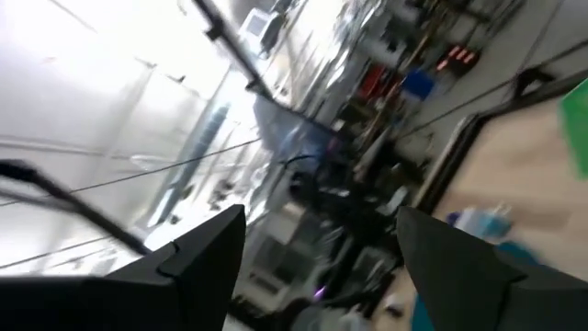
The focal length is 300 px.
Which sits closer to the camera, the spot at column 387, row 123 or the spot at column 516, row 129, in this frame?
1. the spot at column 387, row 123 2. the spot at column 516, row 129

2

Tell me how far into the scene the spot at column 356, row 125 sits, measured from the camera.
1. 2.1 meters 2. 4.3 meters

2

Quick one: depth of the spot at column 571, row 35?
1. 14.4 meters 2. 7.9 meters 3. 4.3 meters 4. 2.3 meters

4

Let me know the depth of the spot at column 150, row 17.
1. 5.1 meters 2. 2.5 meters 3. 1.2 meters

2

